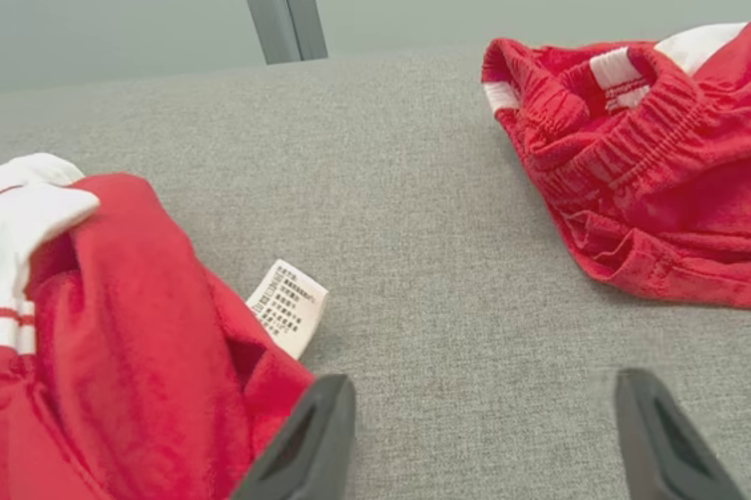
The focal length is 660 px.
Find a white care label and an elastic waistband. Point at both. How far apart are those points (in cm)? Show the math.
White care label: at (288, 307), depth ≈ 20.8 cm
Elastic waistband: at (650, 144), depth ≈ 20.1 cm
Difference in the image plane ≈ 12.3 cm
Depth difference = 20.8 − 20.1 = 0.7 cm
Distance = √(difference in the image plane² + depth difference²) = √(12.3² + 0.7²) = 12.3 cm
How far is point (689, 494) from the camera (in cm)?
7.9
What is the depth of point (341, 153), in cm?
30.5
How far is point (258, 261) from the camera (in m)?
0.251
